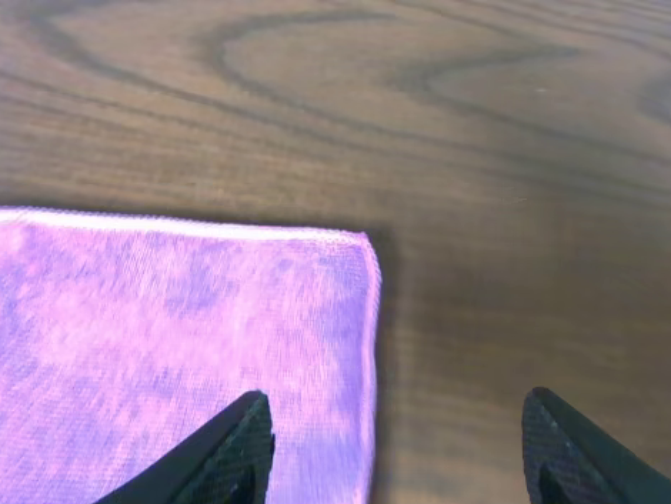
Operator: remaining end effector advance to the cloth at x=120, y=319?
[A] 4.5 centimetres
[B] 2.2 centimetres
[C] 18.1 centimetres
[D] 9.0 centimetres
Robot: D
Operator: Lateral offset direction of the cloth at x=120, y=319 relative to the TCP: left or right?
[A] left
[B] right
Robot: A
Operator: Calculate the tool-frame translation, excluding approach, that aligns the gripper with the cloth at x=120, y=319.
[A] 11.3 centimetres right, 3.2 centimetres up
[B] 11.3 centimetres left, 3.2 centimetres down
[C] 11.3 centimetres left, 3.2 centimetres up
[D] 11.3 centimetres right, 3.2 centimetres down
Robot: B
